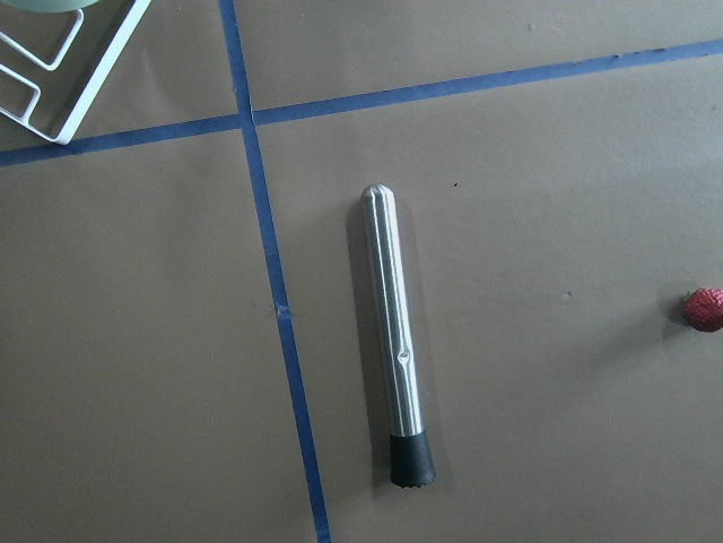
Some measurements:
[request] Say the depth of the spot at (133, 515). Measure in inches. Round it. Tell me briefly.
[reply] Relative to the camera, the spot at (133, 515) sits at a depth of 15 inches.
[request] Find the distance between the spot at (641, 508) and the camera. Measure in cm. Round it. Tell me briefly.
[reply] Along the camera's viewing axis, the spot at (641, 508) is 40 centimetres out.
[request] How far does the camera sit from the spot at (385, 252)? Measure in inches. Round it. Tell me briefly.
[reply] The camera sees the spot at (385, 252) at a depth of 14 inches.
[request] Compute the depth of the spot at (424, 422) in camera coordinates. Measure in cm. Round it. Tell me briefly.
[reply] Along the camera's viewing axis, the spot at (424, 422) is 38 centimetres out.
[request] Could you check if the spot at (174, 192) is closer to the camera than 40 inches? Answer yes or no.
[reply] Yes.
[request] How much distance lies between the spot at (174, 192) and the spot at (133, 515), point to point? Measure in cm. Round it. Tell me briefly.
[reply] distance from the spot at (174, 192) to the spot at (133, 515) is roughly 23 centimetres
